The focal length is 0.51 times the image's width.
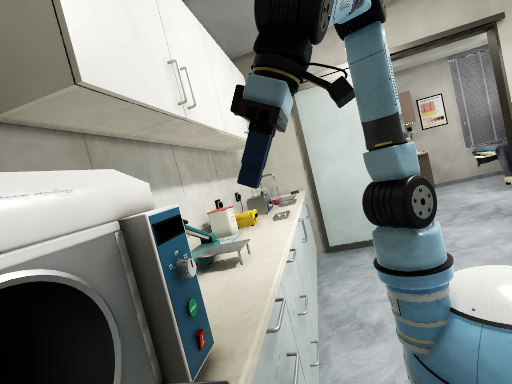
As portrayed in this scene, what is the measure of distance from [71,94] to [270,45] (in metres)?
0.562

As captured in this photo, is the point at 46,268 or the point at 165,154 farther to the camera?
the point at 165,154

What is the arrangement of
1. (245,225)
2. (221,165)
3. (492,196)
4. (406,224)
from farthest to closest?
(492,196) > (221,165) > (245,225) > (406,224)

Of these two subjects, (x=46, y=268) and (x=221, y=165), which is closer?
(x=46, y=268)

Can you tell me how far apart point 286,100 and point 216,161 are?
188.4cm

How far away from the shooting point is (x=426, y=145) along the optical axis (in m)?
5.843

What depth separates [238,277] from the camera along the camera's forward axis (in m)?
0.876

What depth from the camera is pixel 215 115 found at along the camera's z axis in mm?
1444

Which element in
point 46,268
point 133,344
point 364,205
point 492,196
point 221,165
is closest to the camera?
point 46,268

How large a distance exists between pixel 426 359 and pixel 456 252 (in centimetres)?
242.5

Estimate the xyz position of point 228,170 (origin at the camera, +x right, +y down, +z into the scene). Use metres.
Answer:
(-0.247, -0.193, 2.414)

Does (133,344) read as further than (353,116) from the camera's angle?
No

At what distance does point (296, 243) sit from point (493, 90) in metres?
6.459

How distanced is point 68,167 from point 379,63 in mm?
946

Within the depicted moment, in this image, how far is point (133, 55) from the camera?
0.815 metres

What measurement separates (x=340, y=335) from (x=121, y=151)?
67.84 inches

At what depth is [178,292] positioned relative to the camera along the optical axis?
1.389 feet

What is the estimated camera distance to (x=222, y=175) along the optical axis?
2232mm

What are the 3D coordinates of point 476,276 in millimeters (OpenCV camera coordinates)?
(578, 222, 704)

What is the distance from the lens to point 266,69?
12.64 inches

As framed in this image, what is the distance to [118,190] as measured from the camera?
1.352ft

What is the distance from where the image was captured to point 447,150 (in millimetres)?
5767

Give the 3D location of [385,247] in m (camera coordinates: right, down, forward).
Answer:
(0.337, 0.144, 0.698)
